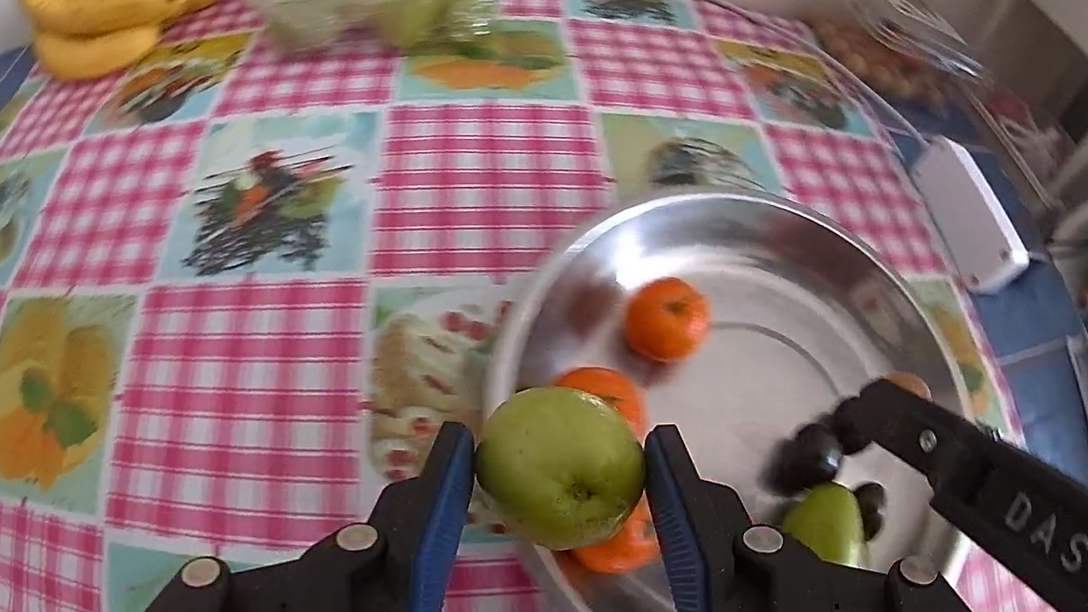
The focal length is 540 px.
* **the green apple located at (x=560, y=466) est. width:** 3.4 centimetres
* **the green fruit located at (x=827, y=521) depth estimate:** 17.7 centimetres
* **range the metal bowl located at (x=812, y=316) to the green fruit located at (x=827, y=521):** 11.9 centimetres
